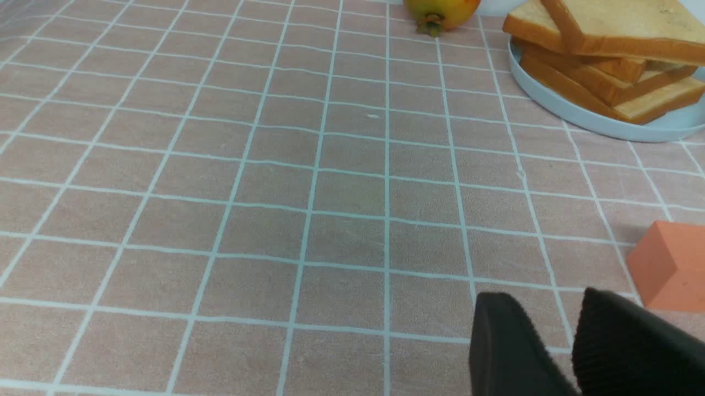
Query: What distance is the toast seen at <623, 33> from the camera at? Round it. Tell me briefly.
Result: The toast seen at <623, 33> lies at roughly 0.36 meters from the camera.
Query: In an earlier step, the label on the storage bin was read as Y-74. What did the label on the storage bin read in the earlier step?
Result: The label on the storage bin read Y-74.
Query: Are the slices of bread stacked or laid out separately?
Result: The slices of bread are stacked on top of one another.
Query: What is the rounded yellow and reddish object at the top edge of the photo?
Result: It appears to be a piece of fruit resembling a pomegranate.
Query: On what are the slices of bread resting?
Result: On a light blue plate
